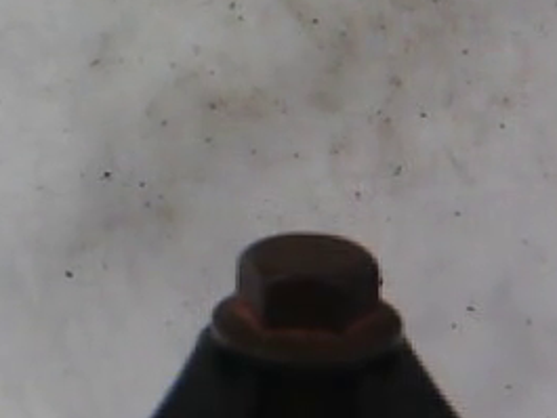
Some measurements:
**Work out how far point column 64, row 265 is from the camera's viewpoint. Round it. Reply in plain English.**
Measured from the camera, point column 64, row 265 is 24cm away.

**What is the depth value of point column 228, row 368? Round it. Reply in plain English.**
The photo places point column 228, row 368 at a depth of 10cm.

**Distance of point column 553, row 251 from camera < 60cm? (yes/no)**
Yes

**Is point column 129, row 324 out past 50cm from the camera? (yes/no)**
No

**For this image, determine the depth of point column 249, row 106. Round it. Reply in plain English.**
Point column 249, row 106 lies at roughly 25cm from the camera.

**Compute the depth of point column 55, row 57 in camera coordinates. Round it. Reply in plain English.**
In this image, the depth of point column 55, row 57 is roughly 24cm.

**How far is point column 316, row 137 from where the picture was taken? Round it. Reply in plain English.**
The depth of point column 316, row 137 is 25cm.

